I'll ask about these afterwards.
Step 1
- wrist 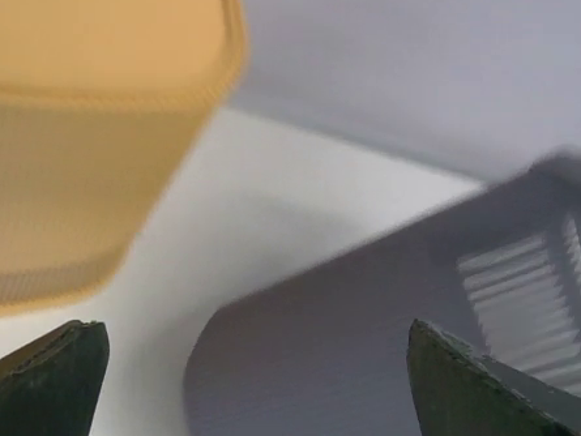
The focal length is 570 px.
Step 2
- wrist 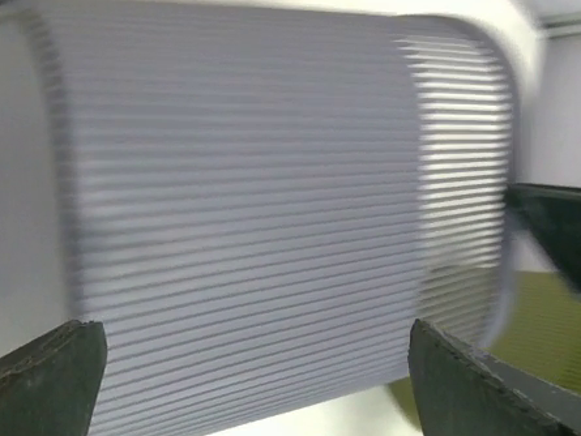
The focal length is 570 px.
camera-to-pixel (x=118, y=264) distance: 20 cm
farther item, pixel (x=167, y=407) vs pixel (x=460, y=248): pixel (x=460, y=248)
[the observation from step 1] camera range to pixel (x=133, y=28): 26 cm
